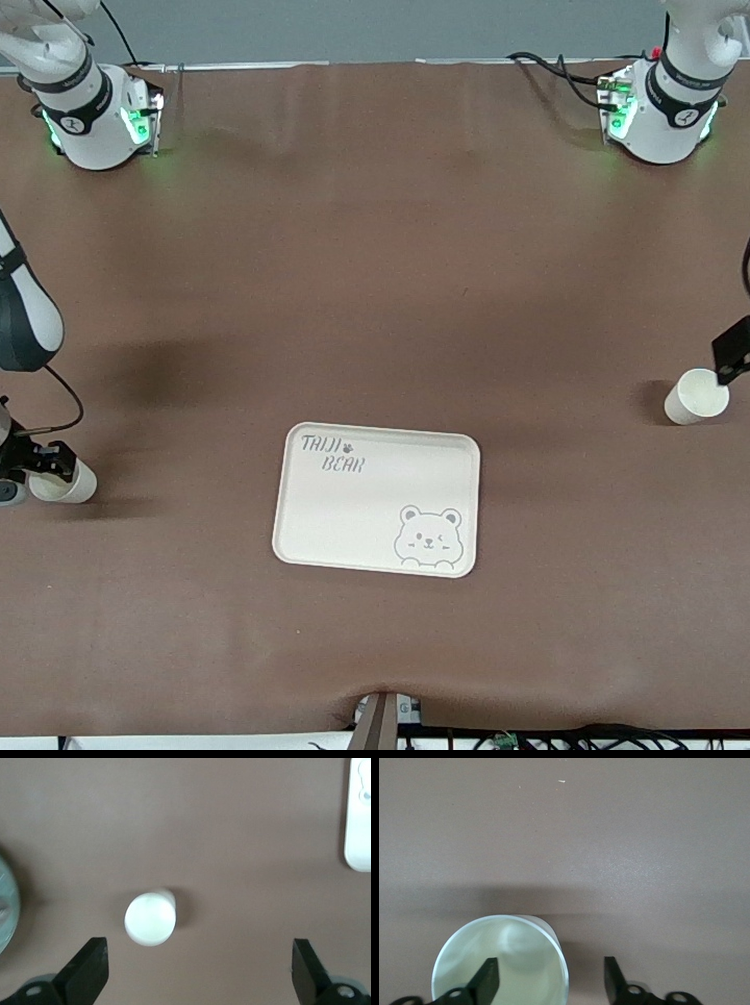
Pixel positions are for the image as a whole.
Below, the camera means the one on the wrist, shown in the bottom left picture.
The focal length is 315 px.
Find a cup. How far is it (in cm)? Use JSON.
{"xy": [151, 918], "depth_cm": 48.9}
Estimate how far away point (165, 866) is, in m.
0.558
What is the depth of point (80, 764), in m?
0.540
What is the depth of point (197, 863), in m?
0.559
